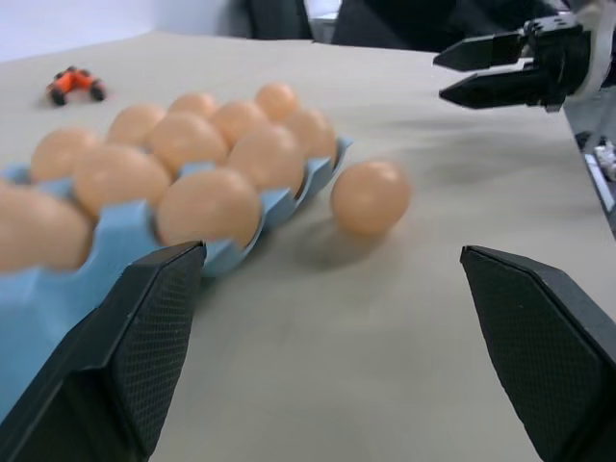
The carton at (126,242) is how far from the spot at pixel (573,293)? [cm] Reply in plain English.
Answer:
Measured in 3D, the distance from the spot at pixel (573,293) to the carton at (126,242) is 15.8 centimetres.
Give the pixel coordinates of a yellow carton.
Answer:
The camera can't see the yellow carton from here.
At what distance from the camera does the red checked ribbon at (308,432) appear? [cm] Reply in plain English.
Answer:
I'd need a view that shows the red checked ribbon, and this one doesn't.
